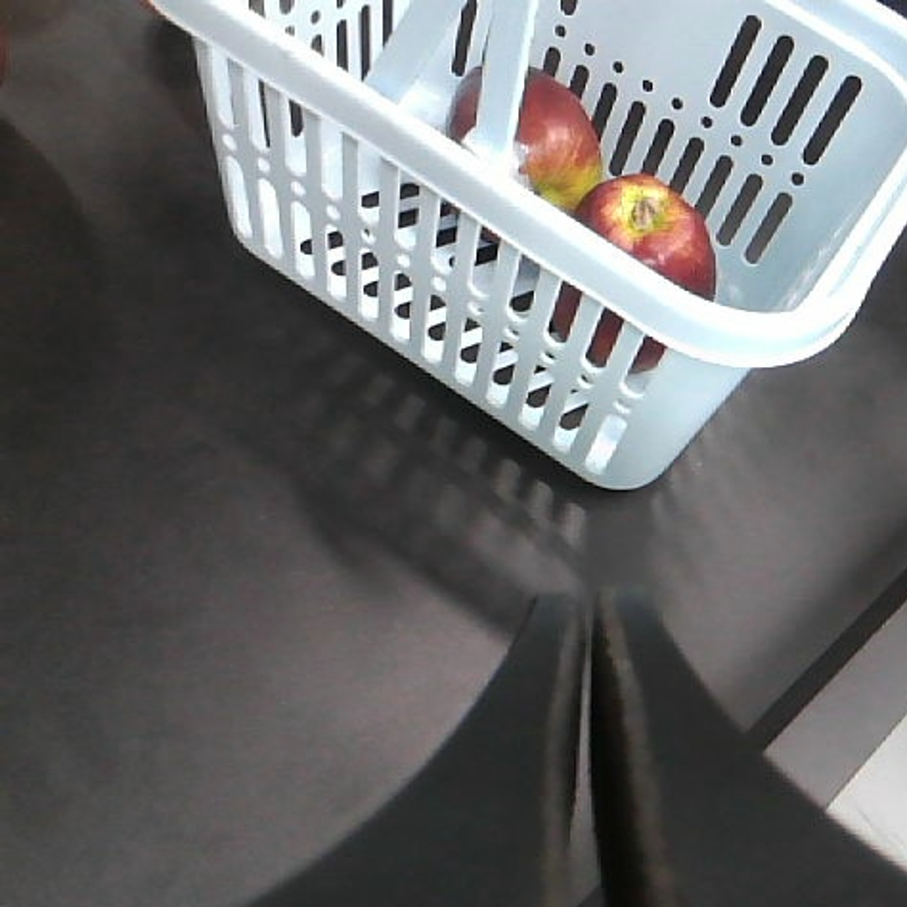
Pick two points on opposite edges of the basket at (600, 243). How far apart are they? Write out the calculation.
True size ≈ 25.8 cm
Opposite edges: (243, 243), (892, 243)
Size in pixels = 892 − 243 = 649 px
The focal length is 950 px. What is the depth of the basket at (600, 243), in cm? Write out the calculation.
Distance = focal length × true size ÷ size in pixels = 950 × 25.8 ÷ 649 = 37.8 cm
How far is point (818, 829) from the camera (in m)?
0.070
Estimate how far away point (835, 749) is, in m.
0.313
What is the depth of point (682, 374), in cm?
30.7
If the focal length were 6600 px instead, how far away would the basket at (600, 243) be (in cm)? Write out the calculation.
Distance = focal length × true size ÷ size in pixels = 6600 × 25.8 ÷ 649 = 262.4 cm
